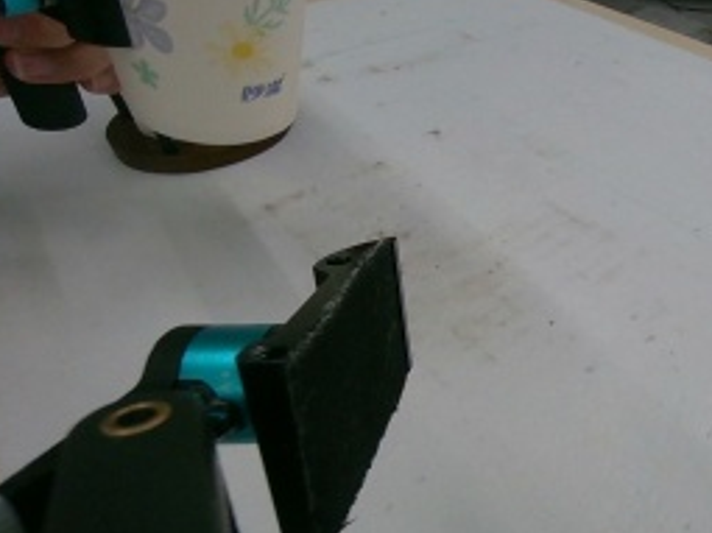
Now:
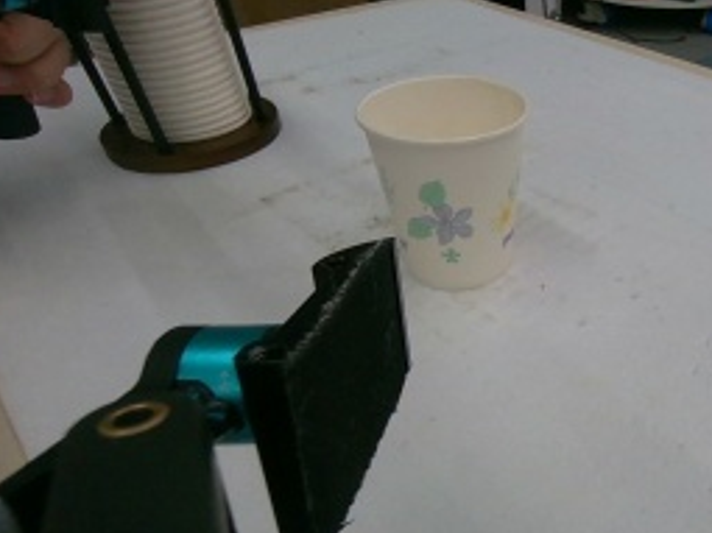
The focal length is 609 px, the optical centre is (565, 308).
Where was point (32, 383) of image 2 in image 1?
[15, 411]
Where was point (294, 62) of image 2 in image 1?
[312, 47]
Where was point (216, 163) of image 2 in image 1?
[223, 162]
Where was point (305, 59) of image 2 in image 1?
[324, 43]
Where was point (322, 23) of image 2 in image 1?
[345, 2]
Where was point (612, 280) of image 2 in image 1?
[627, 315]
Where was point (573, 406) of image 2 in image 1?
[573, 466]
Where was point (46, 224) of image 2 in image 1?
[47, 227]
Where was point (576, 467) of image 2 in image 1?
out of view
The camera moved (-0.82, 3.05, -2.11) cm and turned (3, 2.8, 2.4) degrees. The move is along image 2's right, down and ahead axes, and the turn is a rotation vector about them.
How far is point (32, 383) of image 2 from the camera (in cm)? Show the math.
Match in image 1: (15, 411)
Lens distortion: small
Corrected for the turn = (15, 411) rotated by (-3, -2.8, -2.4) degrees = (-43, 475)
Parallax in y = 475 - 383 = 92 px
Pixels from centre = 475 - 308 = 167 px
Depth = (focal length * move down - pixels from centre * move ahead) / parallax = (609 * 3.05 - 167 * (-2.11)) / 92 = (1857.45 - (-352.37)) / 92 = 2209.82 / 92 = 24.0 cm
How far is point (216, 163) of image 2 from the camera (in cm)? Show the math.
Match in image 1: (223, 162)
Lens distortion: small
Corrected for the turn = (223, 162) rotated by (-3, -2.8, -2.4) degrees = (181, 207)
Parallax in y = 207 - 163 = 44 px
Pixels from centre = 207 - 308 = -101 px
Depth = (focal length * move down - pixels from centre * move ahead) / parallax = (609 * 3.05 - (-101) * (-2.11)) / 44 = (1857.45 - 213.11) / 44 = 1644.34 / 44 = 37.4 cm
